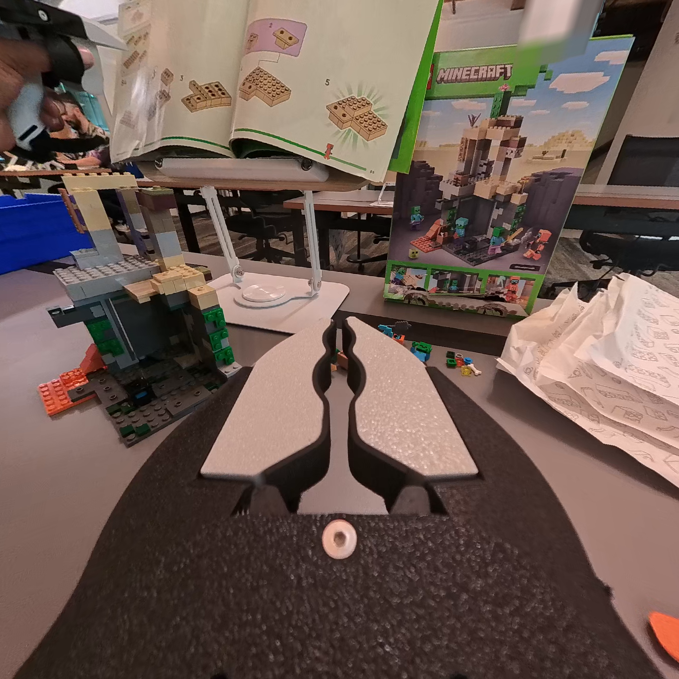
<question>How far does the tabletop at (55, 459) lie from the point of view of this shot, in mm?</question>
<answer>197 mm.</answer>
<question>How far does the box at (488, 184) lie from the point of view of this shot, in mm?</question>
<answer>318 mm.</answer>
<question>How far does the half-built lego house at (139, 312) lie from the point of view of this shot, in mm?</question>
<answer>266 mm.</answer>
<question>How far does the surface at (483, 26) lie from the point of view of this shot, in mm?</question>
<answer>4765 mm.</answer>
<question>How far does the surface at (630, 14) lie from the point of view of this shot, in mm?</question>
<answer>4048 mm.</answer>
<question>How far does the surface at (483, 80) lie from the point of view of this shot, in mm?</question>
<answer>283 mm.</answer>
